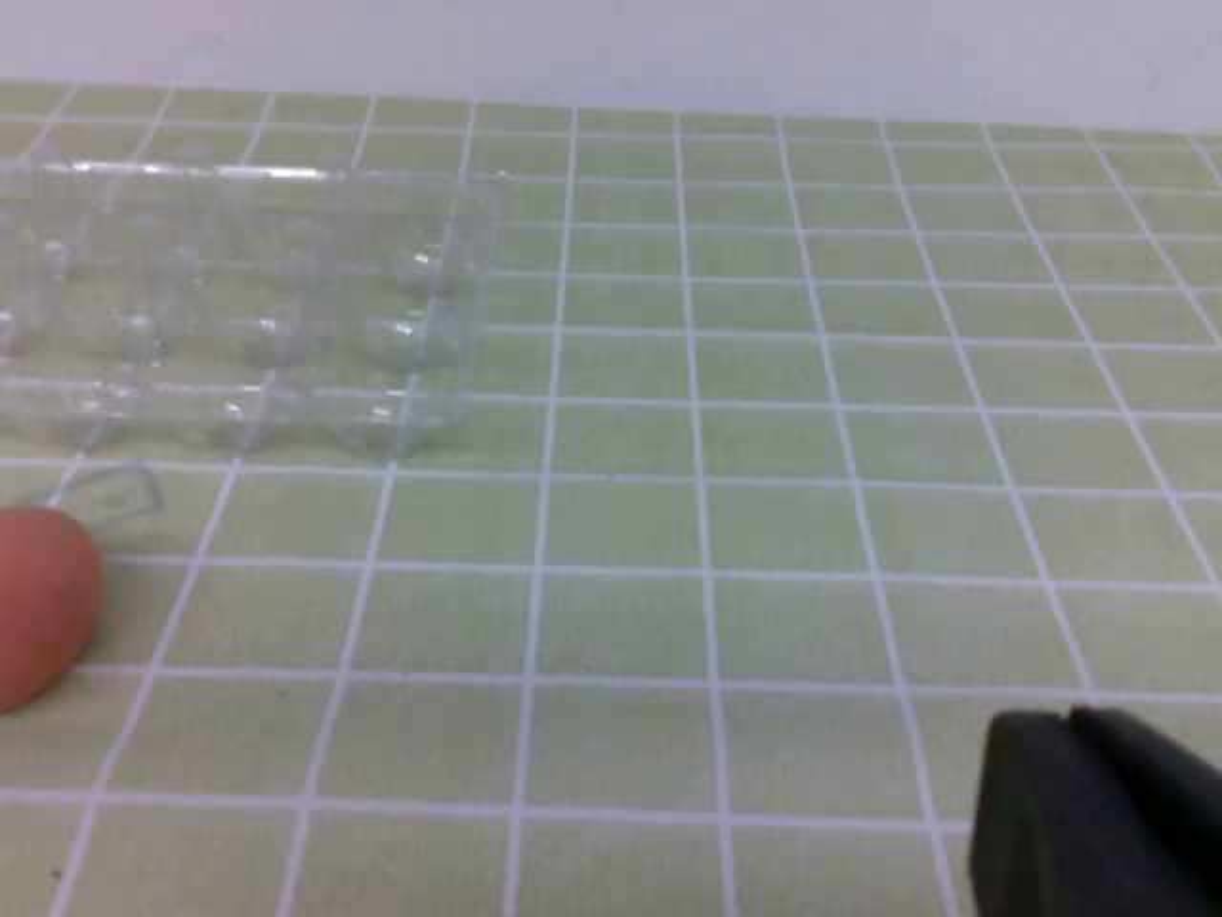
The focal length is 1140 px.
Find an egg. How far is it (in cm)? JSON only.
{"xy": [39, 602], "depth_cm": 26.5}
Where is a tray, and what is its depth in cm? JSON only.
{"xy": [231, 308], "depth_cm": 40.0}
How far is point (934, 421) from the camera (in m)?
0.371
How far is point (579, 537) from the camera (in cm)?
32.9
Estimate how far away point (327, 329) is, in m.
0.394
